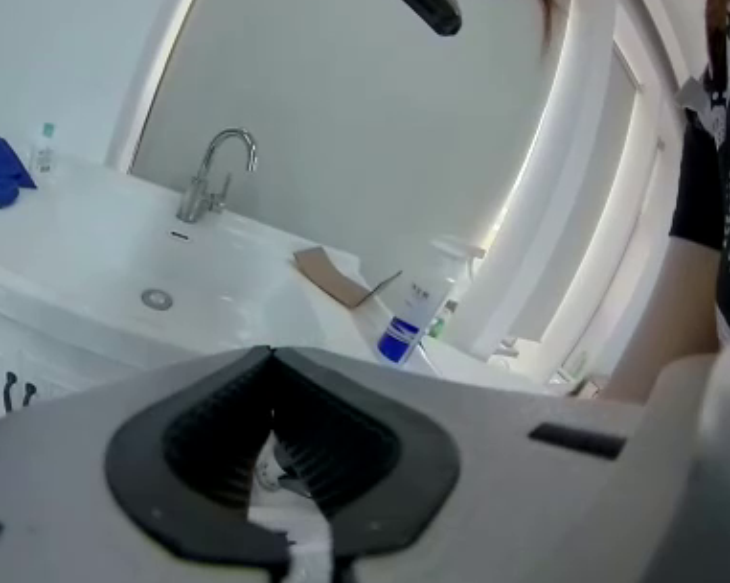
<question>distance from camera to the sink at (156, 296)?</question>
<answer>Approximately 52.8 cm.</answer>
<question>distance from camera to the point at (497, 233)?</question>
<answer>Approximately 144.9 cm.</answer>
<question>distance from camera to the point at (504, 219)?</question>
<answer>Approximately 141.1 cm.</answer>
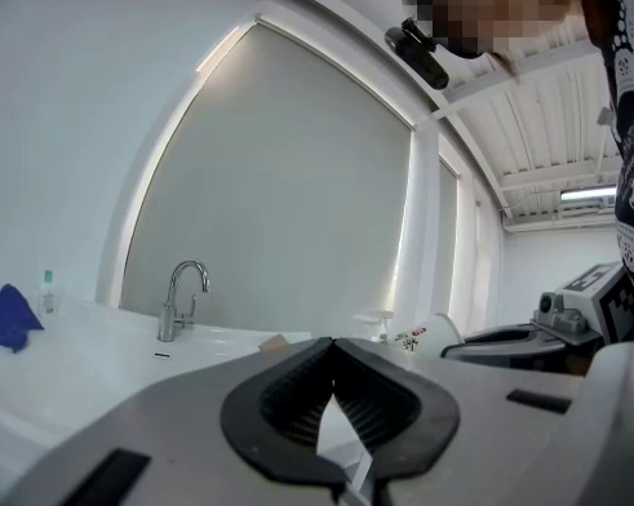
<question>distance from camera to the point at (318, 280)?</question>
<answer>Approximately 104.4 cm.</answer>
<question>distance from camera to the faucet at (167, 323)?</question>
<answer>Approximately 48.5 cm.</answer>
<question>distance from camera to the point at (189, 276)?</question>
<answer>Approximately 73.1 cm.</answer>
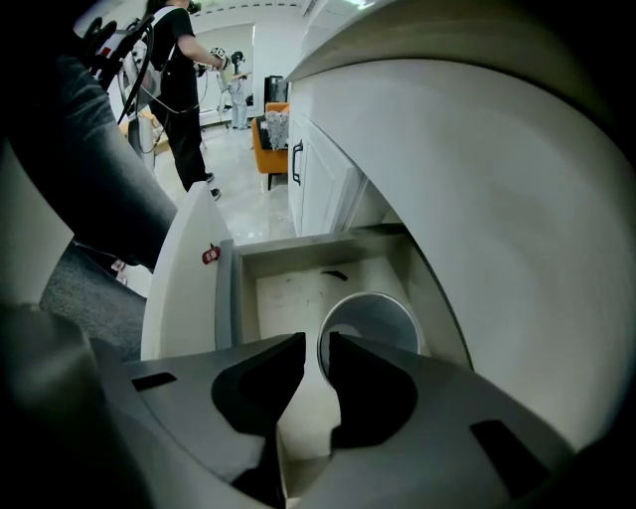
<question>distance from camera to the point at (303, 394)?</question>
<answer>Approximately 13.9 cm.</answer>
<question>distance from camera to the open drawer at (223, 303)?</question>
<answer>Approximately 10.4 cm.</answer>
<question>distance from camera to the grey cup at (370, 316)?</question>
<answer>Approximately 11.5 cm.</answer>
